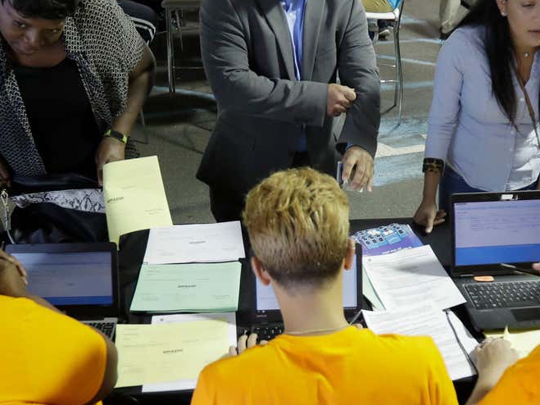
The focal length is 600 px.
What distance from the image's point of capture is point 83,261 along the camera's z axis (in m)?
1.58

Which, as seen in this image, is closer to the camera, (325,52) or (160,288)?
(160,288)

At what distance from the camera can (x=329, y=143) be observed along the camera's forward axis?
6.82ft

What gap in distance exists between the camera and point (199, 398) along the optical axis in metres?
0.97

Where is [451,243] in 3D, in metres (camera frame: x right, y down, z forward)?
(0.51, 0.12, 1.61)

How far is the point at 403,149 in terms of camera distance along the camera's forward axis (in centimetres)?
394

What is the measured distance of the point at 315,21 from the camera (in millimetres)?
1939

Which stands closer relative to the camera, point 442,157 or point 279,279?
point 279,279

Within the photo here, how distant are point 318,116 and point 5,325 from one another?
1.11m

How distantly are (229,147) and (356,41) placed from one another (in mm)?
568

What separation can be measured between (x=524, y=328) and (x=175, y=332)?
88 cm

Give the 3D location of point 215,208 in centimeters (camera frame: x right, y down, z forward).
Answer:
(-20, 2, 228)

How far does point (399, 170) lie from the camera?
3674 millimetres

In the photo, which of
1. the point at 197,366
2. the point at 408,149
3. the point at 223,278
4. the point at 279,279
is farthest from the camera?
the point at 408,149

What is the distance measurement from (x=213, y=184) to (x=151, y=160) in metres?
0.43

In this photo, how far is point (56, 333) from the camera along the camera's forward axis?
1115 millimetres

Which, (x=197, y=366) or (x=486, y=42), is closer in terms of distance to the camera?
(x=197, y=366)

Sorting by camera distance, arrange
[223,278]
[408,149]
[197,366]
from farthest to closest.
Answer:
[408,149]
[223,278]
[197,366]

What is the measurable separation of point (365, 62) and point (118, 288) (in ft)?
3.61

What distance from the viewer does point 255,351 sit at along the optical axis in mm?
958

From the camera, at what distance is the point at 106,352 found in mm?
1207

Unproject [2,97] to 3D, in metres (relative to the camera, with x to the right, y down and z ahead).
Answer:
(-0.78, -0.31, 1.86)

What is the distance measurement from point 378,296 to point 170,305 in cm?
55
